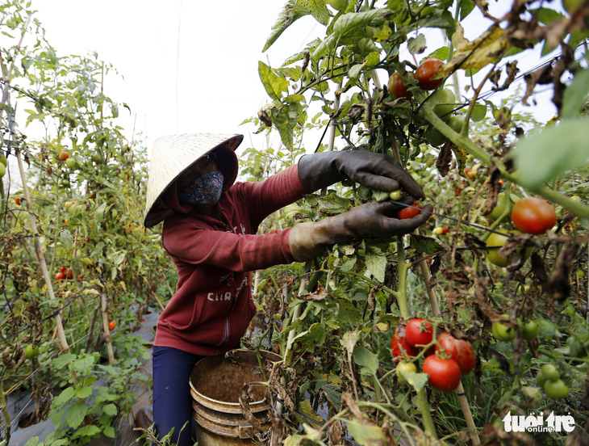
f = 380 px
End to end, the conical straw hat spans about 393 millimeters.
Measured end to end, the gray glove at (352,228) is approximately 330 millimeters.
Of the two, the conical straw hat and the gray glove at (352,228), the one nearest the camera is the gray glove.
